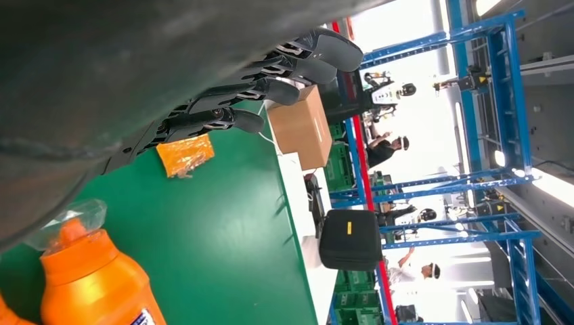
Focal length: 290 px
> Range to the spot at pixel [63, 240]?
24.4 centimeters
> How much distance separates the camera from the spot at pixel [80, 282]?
24.0 centimeters
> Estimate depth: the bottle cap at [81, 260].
24.4 centimeters
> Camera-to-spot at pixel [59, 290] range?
23.6 centimeters
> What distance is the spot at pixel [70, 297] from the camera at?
23.5 centimeters
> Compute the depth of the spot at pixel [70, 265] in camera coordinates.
23.9 centimeters
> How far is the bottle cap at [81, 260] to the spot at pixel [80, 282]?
1.7 centimeters
